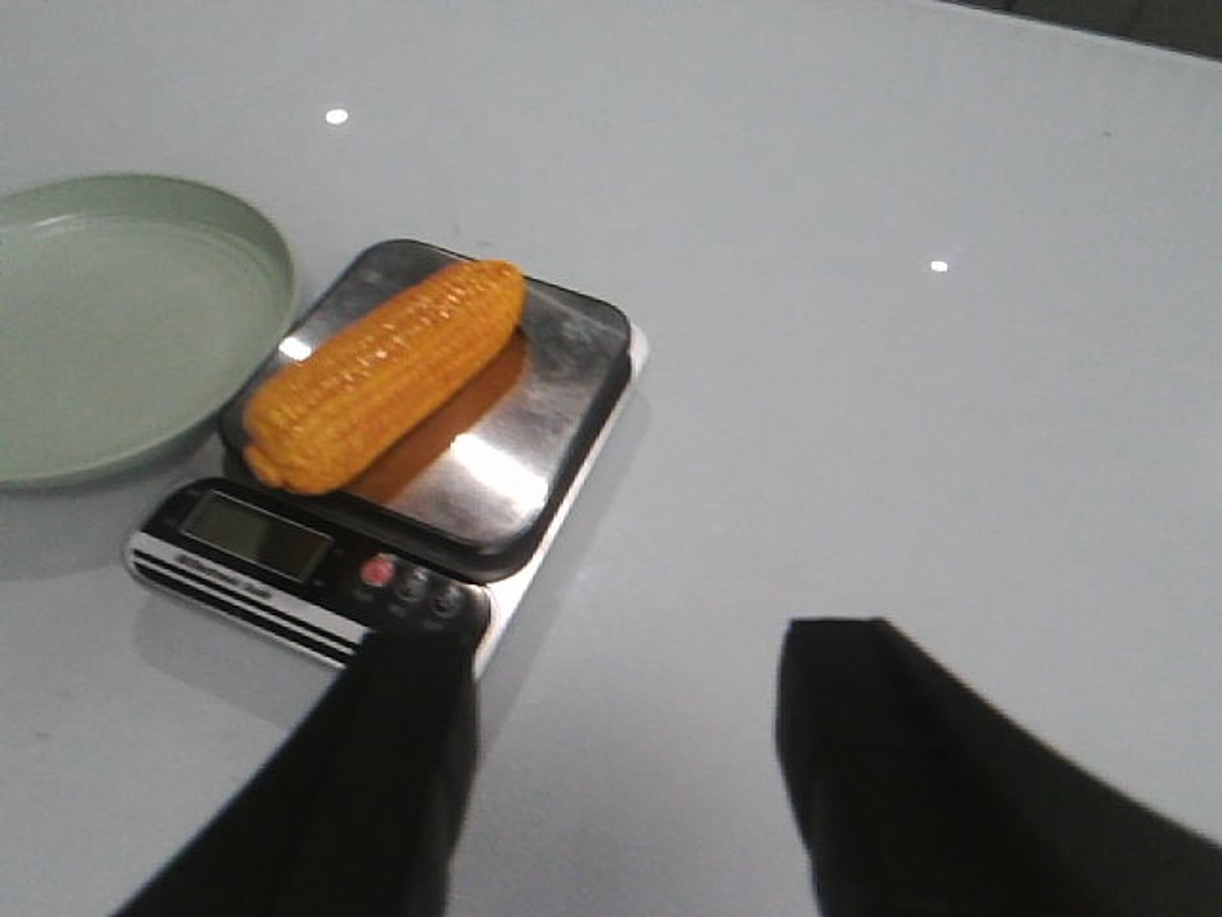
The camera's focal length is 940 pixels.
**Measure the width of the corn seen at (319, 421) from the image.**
~4.4 centimeters

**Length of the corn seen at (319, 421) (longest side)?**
~13.2 centimeters

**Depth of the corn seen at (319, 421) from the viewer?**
~33.1 centimeters

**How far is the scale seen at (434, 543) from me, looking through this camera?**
~35.6 centimeters

